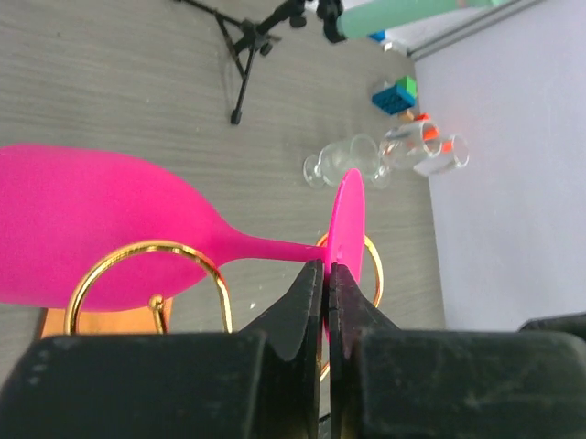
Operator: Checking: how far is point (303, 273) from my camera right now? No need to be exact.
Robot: 13 cm
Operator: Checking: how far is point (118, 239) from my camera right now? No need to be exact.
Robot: 16 cm
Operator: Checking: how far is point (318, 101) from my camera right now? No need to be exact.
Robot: 71 cm
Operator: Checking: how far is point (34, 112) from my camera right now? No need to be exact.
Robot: 43 cm
